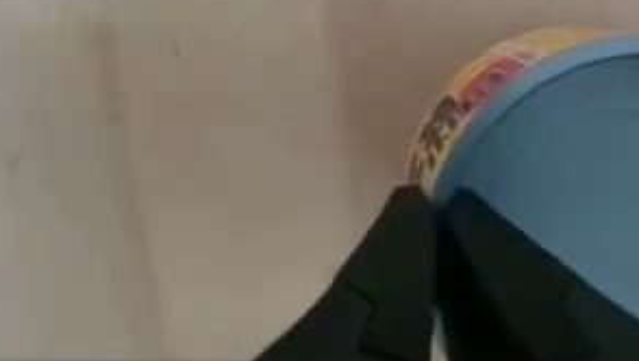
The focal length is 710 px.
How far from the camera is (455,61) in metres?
0.15

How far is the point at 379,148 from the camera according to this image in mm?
153

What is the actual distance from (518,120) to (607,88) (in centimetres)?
1.5

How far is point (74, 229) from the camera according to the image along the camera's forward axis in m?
0.16

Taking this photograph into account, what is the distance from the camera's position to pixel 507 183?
0.365 feet

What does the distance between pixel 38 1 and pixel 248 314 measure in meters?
0.08

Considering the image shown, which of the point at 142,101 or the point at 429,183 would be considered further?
the point at 142,101

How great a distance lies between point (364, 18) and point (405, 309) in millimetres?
89

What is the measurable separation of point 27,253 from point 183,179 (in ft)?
0.13

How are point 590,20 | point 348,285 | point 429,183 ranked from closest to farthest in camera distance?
point 348,285 < point 429,183 < point 590,20

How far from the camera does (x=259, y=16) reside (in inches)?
5.69

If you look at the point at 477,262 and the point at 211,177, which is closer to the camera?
the point at 477,262

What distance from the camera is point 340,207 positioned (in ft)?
0.52

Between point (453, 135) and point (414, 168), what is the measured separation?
0.037ft

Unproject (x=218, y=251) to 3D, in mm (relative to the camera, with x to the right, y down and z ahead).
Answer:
(-22, 15, 161)

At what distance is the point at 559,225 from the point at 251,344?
0.08 metres

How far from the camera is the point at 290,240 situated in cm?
16.0

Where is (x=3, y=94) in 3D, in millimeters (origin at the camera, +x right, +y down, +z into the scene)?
(-66, -18, 151)

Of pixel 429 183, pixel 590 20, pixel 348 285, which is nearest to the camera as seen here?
pixel 348 285

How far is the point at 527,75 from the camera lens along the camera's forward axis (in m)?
0.10

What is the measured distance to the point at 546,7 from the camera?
143 millimetres

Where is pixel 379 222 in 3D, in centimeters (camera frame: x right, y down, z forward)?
(0.8, 0.5, 8.9)

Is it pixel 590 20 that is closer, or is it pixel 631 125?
pixel 631 125
